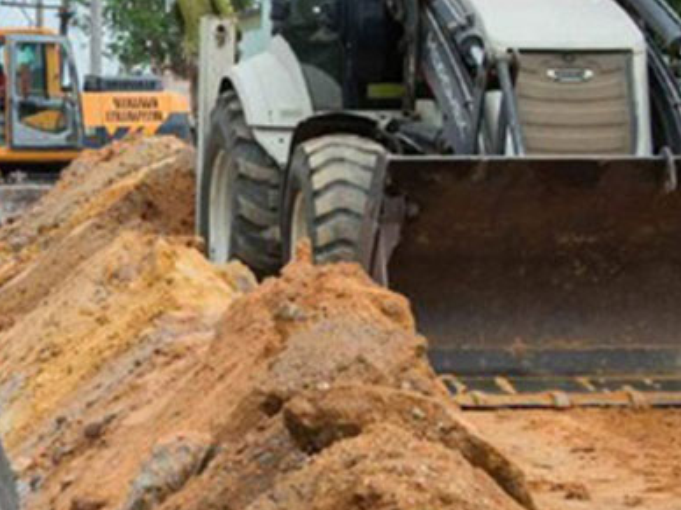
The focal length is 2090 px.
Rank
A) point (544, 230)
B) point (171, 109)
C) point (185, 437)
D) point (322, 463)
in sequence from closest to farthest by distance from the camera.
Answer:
point (322, 463), point (185, 437), point (544, 230), point (171, 109)

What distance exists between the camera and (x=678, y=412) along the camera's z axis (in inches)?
341

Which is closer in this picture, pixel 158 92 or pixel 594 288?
pixel 594 288

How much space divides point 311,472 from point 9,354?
20.5 ft

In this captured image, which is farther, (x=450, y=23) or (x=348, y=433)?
(x=450, y=23)

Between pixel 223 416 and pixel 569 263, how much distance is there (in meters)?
2.99

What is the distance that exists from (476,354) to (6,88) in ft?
63.8

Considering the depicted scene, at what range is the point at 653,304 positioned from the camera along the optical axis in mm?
9269

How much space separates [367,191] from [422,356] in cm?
258

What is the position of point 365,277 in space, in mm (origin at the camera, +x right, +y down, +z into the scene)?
(94, 85, 7785)

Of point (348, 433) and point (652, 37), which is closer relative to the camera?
point (348, 433)

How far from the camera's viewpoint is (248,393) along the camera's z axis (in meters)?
6.17

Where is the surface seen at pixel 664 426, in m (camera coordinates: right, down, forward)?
(1.30, 0.69, 8.44)

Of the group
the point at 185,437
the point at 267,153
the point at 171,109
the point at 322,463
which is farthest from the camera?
the point at 171,109

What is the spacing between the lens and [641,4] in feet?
34.0

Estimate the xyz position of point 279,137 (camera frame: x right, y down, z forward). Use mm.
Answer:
(-318, -617, 10971)

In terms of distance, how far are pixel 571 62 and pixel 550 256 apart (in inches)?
41.6

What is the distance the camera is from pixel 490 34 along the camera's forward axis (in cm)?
963

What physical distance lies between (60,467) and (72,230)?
8425 millimetres

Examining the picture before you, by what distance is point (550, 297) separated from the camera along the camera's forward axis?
9222mm

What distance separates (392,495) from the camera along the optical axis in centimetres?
483

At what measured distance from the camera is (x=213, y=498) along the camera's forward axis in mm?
5587

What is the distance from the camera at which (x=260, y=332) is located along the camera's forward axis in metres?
7.30
